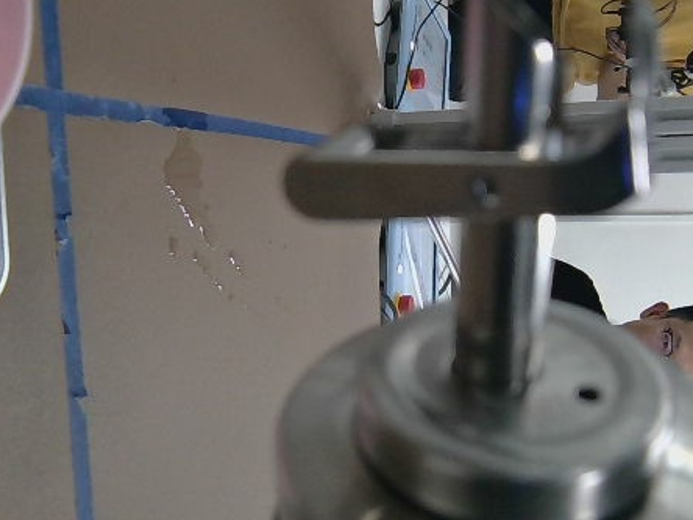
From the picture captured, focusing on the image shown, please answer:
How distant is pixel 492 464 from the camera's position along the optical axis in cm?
10.6

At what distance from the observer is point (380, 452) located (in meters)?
0.117

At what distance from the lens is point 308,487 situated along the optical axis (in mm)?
117

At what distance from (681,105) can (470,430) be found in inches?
20.94

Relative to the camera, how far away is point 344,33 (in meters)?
0.615

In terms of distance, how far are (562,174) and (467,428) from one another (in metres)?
0.043

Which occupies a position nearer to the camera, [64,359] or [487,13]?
[487,13]

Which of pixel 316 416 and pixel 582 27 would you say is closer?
pixel 316 416

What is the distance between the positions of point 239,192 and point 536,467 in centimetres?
37.4

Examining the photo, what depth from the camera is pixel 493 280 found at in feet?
0.385

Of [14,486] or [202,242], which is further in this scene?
[202,242]

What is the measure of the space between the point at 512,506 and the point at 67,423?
266 millimetres

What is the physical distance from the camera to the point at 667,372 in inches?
5.05

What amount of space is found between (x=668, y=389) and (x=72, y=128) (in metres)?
0.282

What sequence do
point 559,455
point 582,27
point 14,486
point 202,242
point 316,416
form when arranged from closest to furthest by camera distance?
point 559,455 < point 316,416 < point 14,486 < point 202,242 < point 582,27

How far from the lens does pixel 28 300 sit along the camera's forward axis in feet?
1.002

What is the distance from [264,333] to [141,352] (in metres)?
0.129

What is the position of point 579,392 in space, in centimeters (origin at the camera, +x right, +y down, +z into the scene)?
(4.1, 2.3, 12.4)

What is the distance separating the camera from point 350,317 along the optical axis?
634 millimetres

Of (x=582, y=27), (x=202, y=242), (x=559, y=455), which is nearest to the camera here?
(x=559, y=455)

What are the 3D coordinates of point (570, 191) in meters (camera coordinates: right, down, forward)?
(0.035, -0.011, 0.110)

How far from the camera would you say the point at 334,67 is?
1.959 ft

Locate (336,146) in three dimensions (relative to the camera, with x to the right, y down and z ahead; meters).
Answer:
(-0.002, -0.020, 0.125)
